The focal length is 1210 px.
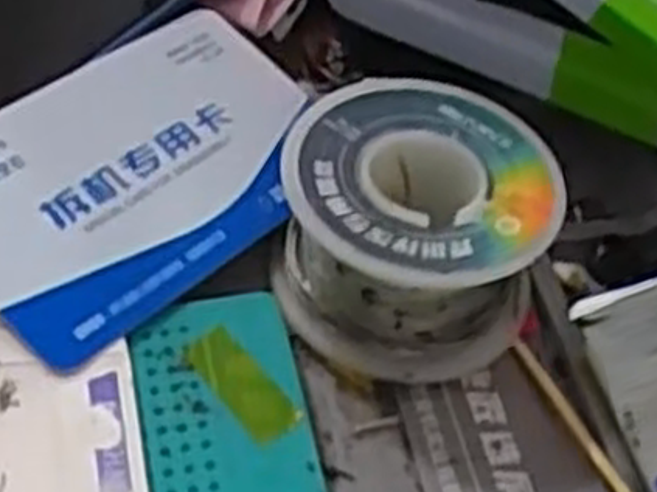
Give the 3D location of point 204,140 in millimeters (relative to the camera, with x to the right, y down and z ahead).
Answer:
(-26, -22, 254)

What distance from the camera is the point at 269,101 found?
0.265 metres

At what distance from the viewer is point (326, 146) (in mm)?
233

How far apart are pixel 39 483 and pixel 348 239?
6.7 cm

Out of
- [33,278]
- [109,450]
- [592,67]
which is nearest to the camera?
[109,450]

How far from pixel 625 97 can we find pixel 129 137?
106mm

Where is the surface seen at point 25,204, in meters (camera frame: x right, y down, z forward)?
(-0.058, -0.008, 0.236)

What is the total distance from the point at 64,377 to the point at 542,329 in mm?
99

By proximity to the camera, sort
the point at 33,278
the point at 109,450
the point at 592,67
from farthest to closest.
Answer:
1. the point at 592,67
2. the point at 33,278
3. the point at 109,450

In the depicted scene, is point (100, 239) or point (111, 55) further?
point (111, 55)

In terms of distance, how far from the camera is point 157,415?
0.216m

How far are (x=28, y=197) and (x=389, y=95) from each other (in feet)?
0.242

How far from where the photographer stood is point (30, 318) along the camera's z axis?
8.74 inches

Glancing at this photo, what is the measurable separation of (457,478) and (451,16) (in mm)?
102

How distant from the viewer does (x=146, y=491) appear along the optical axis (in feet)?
0.671

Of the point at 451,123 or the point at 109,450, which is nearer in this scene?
the point at 109,450

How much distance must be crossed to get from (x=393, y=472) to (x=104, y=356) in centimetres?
5.7

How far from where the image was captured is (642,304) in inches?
8.88

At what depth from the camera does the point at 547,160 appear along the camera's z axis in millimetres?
237

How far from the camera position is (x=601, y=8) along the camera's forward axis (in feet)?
0.801

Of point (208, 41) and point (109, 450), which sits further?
point (208, 41)

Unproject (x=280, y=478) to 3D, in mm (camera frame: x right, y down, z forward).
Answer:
(-8, 41, 213)

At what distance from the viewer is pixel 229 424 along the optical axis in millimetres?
218
